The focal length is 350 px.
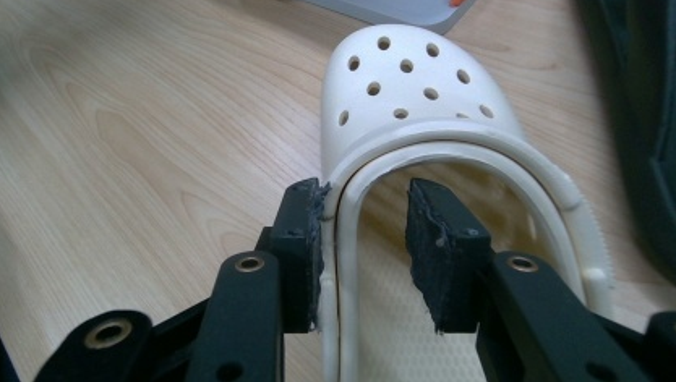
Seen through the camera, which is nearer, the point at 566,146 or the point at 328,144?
the point at 328,144

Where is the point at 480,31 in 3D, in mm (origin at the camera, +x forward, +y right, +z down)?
(261, 106, -119)

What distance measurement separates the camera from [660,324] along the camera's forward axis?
0.183ft

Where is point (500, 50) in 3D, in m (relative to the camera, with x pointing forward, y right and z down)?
(0.248, 0.115, -0.099)

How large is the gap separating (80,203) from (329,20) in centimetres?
23.6

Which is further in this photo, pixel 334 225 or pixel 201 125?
pixel 201 125

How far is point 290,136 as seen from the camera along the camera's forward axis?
0.24 m

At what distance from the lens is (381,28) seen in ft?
0.59

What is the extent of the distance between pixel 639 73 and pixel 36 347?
1.188 ft

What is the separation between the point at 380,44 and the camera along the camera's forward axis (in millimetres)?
179

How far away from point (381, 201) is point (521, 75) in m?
0.13

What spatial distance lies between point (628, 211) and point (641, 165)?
0.02 metres

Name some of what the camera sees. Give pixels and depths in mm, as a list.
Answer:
- cream clog (407, 93): 150 mm

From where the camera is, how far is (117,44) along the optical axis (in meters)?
0.33

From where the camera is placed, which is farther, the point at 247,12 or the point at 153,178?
the point at 247,12

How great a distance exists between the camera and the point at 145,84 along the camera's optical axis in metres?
0.29

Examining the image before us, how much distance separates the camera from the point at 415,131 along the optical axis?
0.09 metres

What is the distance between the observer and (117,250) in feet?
0.72
